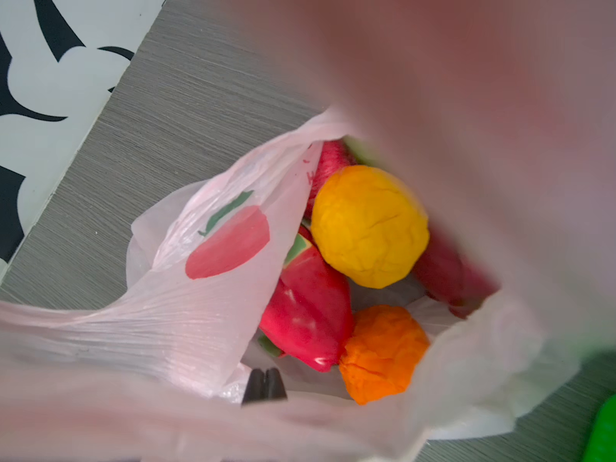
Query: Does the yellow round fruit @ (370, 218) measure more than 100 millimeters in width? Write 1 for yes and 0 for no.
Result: 0
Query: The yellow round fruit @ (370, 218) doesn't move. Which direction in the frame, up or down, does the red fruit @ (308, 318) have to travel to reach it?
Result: up
